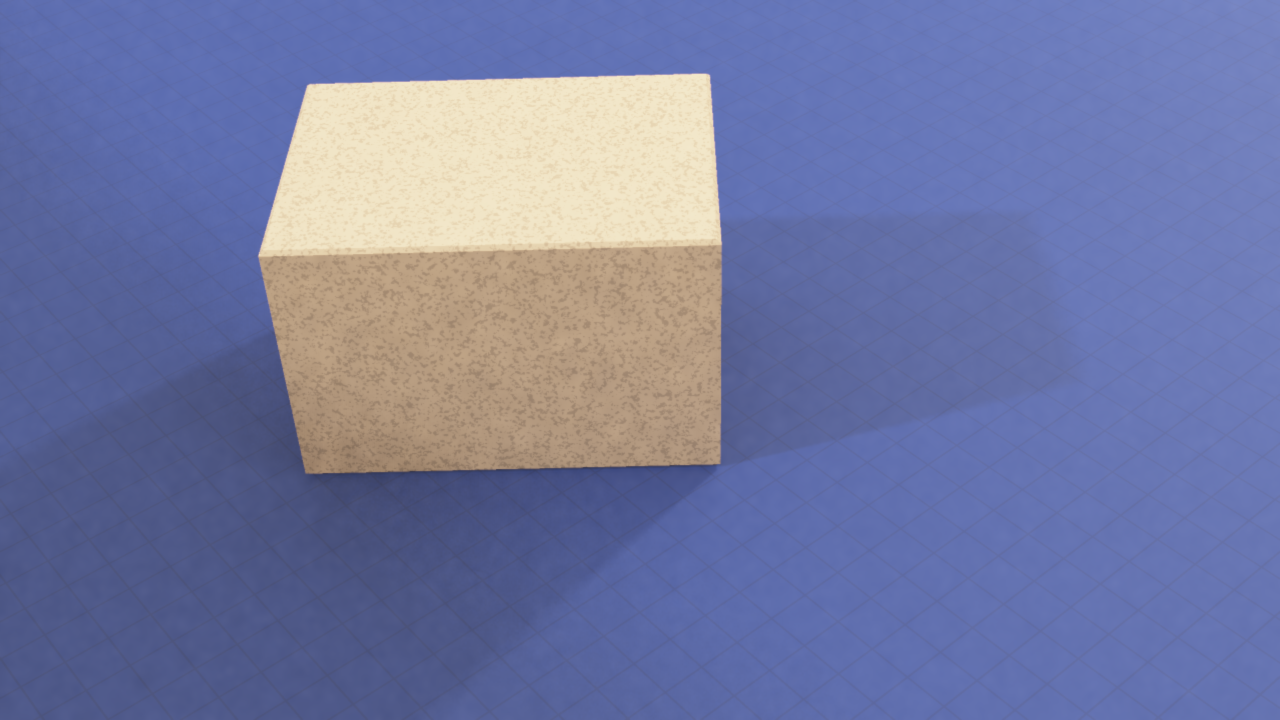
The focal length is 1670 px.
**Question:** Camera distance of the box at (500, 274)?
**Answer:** 30.5 cm.

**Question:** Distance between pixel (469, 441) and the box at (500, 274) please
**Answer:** 4.2 cm.

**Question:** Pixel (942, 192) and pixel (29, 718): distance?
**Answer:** 23.9 cm.

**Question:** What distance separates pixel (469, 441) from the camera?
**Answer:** 33.2 cm.

